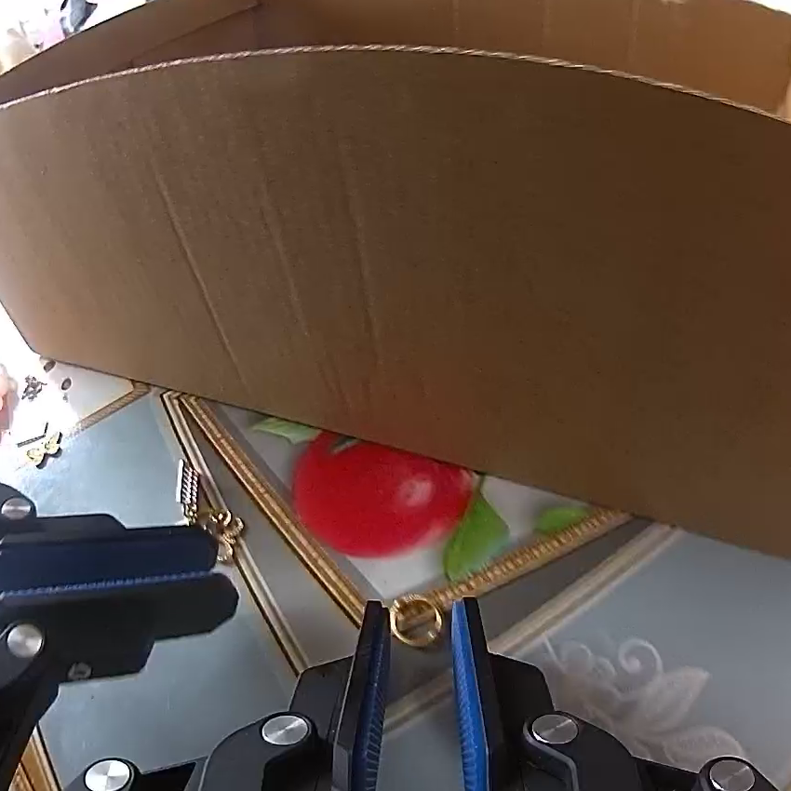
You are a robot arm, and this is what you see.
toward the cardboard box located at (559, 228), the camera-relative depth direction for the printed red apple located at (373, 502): closer
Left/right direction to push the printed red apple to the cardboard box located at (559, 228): right.
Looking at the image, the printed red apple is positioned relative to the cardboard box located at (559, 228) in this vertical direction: down.
